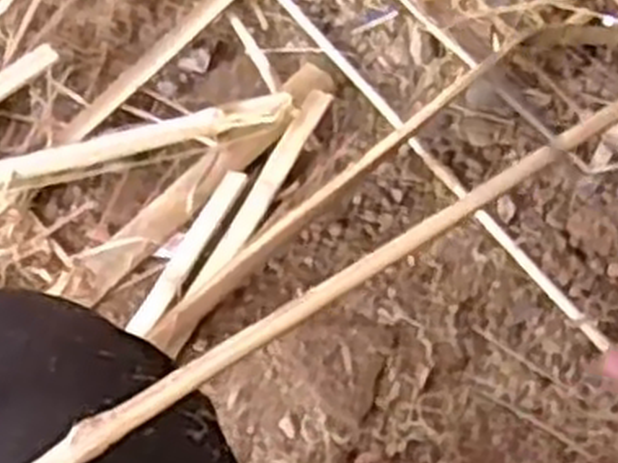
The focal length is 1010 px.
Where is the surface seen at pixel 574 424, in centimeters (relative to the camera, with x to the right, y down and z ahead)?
(21.2, 15.4, 80.1)

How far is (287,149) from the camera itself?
919mm

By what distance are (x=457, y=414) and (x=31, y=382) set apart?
486 mm

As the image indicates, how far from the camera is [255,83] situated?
0.995m

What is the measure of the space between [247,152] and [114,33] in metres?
0.214

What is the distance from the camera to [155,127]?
0.945 m

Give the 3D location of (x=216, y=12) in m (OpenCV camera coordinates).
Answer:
(-0.091, -0.217, 1.007)

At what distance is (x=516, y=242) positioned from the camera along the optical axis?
2.882 ft

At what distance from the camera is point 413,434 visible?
0.812 metres

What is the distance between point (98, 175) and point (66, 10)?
198 millimetres

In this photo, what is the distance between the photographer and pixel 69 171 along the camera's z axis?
3.075 feet

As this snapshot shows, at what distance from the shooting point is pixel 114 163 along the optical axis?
3.092ft

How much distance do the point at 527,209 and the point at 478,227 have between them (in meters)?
0.047

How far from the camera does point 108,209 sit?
3.043 ft

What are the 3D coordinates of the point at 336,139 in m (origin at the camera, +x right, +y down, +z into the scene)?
(0.026, -0.085, 0.930)

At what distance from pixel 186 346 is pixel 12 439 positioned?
461mm

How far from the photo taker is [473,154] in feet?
2.993
